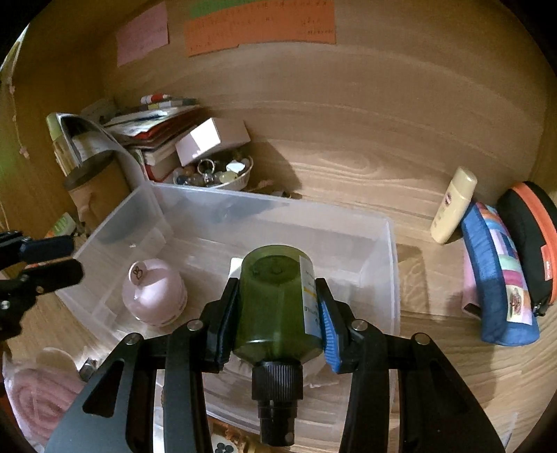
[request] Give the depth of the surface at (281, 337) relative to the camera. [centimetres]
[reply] 7.4cm.
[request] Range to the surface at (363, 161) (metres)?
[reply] 0.250m.
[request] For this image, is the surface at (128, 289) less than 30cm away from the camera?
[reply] Yes.
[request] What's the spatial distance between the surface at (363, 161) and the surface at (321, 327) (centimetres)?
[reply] 23.0cm.
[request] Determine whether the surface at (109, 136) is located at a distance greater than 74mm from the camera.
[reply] Yes.
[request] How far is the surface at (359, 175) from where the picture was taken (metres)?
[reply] 0.264m.
